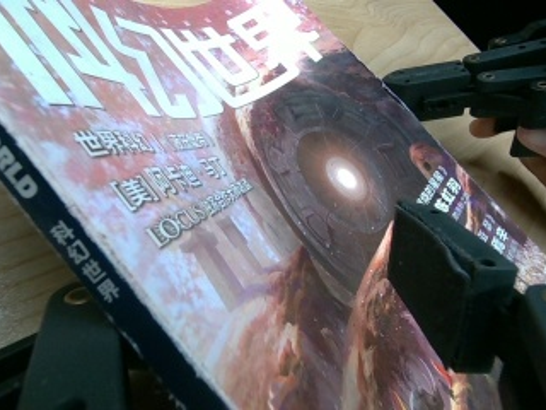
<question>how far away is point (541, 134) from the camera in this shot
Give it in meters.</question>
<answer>About 0.176 meters.</answer>
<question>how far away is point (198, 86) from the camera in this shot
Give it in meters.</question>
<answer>About 0.112 meters.</answer>
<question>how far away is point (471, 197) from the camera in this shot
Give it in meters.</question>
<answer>About 0.176 meters.</answer>
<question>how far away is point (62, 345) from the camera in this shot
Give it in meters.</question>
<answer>About 0.057 meters.</answer>
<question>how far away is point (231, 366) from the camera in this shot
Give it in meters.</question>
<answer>About 0.066 meters.</answer>
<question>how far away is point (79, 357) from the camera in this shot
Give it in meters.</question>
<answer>About 0.055 meters.</answer>
